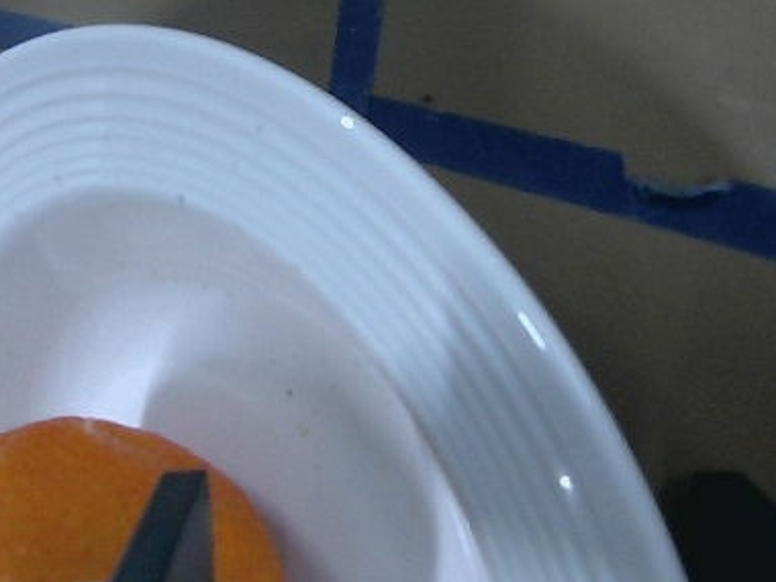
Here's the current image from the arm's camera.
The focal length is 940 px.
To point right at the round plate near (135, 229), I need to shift 2.3 inches to the left and 1.7 inches up.
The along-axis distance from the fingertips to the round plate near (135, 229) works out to 0.9 inches.
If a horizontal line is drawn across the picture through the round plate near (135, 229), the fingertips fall below it.
